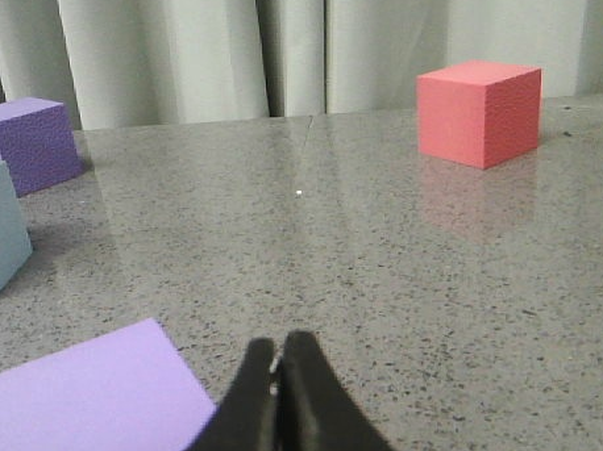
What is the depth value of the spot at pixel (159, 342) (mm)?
That's 191 mm.
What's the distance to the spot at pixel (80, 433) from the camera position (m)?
It's roughly 0.159 m from the lens.
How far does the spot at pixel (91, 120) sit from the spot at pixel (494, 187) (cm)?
Approximately 42.2 cm.
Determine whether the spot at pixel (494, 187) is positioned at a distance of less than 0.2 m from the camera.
no
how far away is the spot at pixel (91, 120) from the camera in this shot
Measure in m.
Estimated at 0.659 m.
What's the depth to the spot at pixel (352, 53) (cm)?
That's 60.2 cm.
